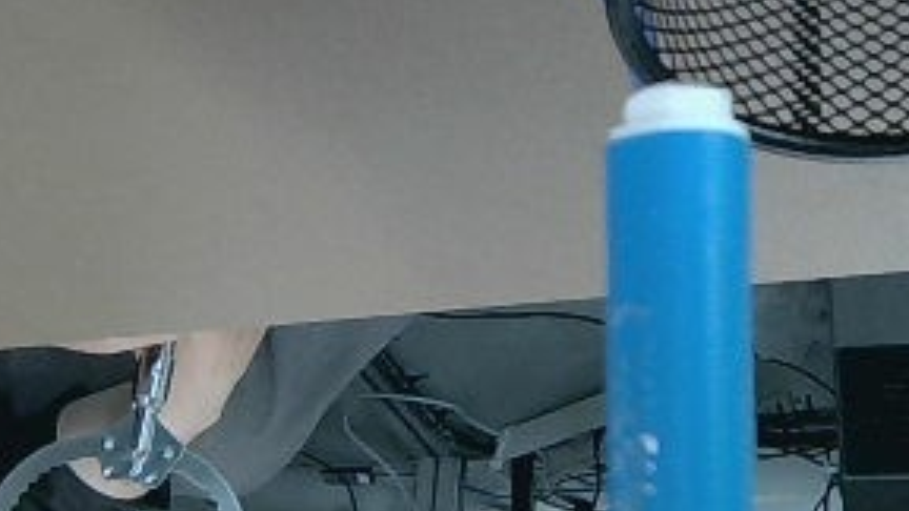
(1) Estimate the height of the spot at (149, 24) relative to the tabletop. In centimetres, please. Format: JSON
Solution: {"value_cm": 0.0}
